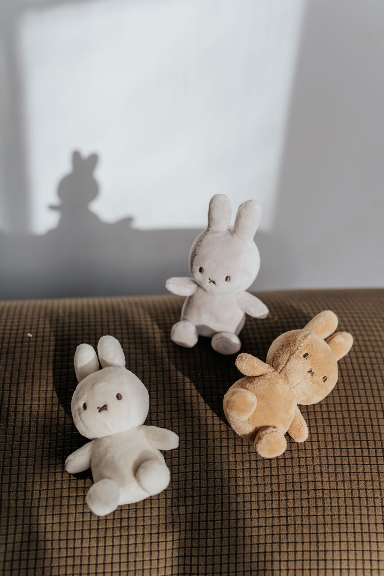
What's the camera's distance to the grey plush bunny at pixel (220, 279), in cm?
67.1
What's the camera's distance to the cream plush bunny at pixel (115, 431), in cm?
59.9
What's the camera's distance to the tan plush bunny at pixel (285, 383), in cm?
63.9
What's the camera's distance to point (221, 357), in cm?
75.2
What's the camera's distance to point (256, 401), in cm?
61.3
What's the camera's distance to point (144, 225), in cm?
98.2
